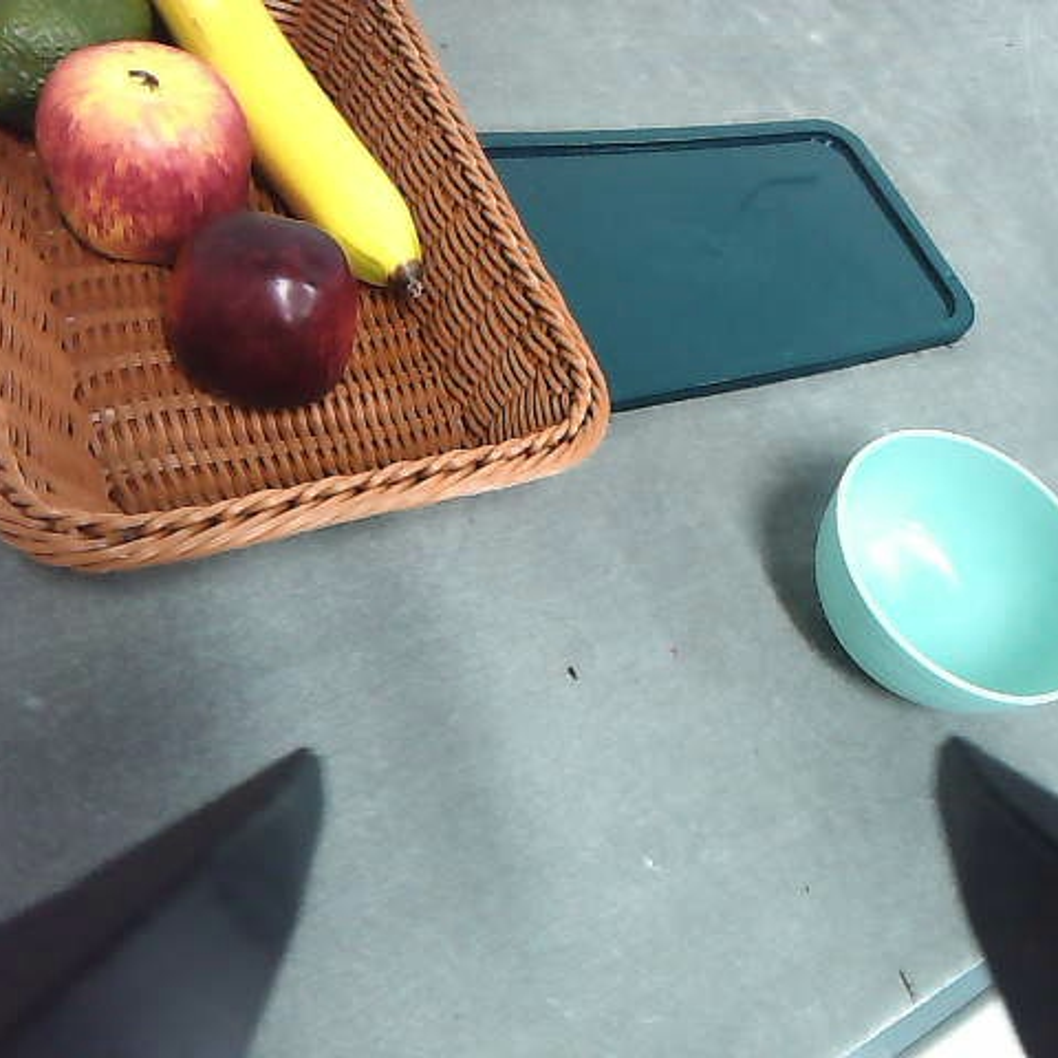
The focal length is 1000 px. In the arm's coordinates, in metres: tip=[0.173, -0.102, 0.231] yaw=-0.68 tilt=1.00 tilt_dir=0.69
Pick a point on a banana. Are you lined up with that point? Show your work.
Banana: pixel (311, 153)
Where the gripper would land if it went straight down: (423, 1045)
Offset right in the image ≈ -0.084 m
Offset up in the image ≈ 0.291 m
Image right, in the arm's axes = (cos(yaw), sin(yaw)) = (cos(-0.68), sin(-0.68)) = (0.778, -0.629)
Image up, in the arm's axes = (-sin(yaw), cos(yaw)) = (0.629, 0.778)
Move = offset right × image right + offset up × image up = -0.084 × (0.778, -0.629) + 0.291 × (0.629, 0.778) = (0.118, 0.279) m
Target = tip + move = (0.173, -0.102) + (0.118, 0.279) = (0.291, 0.177) m
Distance to move = √(0.118² + 0.279²) = 0.303 m
Lined up (within 0.02 m)? 0.303 ≥ 0.02, so no
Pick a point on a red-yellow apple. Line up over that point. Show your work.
Red-yellow apple: pixel (139, 126)
Where the gripper would land if it went straight down: (423, 1045)
Offset right in the image ≈ -0.132 m
Offset up in the image ≈ 0.252 m
Image right, in the arm's axes = (cos(yaw), sin(yaw)) = (cos(-0.68), sin(-0.68)) = (0.778, -0.629)
Image up, in the arm's axes = (-sin(yaw), cos(yaw)) = (0.629, 0.778)
Move = offset right × image right + offset up × image up = -0.132 × (0.778, -0.629) + 0.252 × (0.629, 0.778) = (0.056, 0.279) m
Target = tip + move = (0.173, -0.102) + (0.056, 0.279) = (0.229, 0.177) m
Distance to move = √(0.056² + 0.279²) = 0.285 m
Already lined up (within 0.02 m)? 0.285 ≥ 0.02, so no
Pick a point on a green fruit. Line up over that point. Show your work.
Green fruit: pixel (7, 42)
Where the gripper would land if it went straight down: (423, 1045)
Offset right in the image ≈ -0.190 m
Offset up in the image ≈ 0.298 m
Image right, in the arm's axes = (cos(yaw), sin(yaw)) = (cos(-0.68), sin(-0.68)) = (0.778, -0.629)
Image up, in the arm's axes = (-sin(yaw), cos(yaw)) = (0.629, 0.778)
Move = offset right × image right + offset up × image up = -0.190 × (0.778, -0.629) + 0.298 × (0.629, 0.778) = (0.040, 0.351) m
Target = tip + move = (0.173, -0.102) + (0.040, 0.351) = (0.213, 0.249) m
Distance to move = √(0.040² + 0.351²) = 0.353 m
Already lined up (within 0.02 m)? 0.353 ≥ 0.02, so no
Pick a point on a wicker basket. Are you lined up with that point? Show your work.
Wicker basket: pixel (104, 463)
Where the gripper would land if it went straight down: (423, 1045)
Offset right in the image ≈ -0.127 m
Offset up in the image ≈ 0.167 m
Image right, in the arm's axes = (cos(yaw), sin(yaw)) = (cos(-0.68), sin(-0.68)) = (0.778, -0.629)
Image up, in the arm's axes = (-sin(yaw), cos(yaw)) = (0.629, 0.778)
Move = offset right × image right + offset up × image up = -0.127 × (0.778, -0.629) + 0.167 × (0.629, 0.778) = (0.006, 0.210) m
Target = tip + move = (0.173, -0.102) + (0.006, 0.210) = (0.179, 0.108) m
Distance to move = √(0.006² + 0.210²) = 0.210 m
Lined up (within 0.02 m)? 0.210 ≥ 0.02, so no
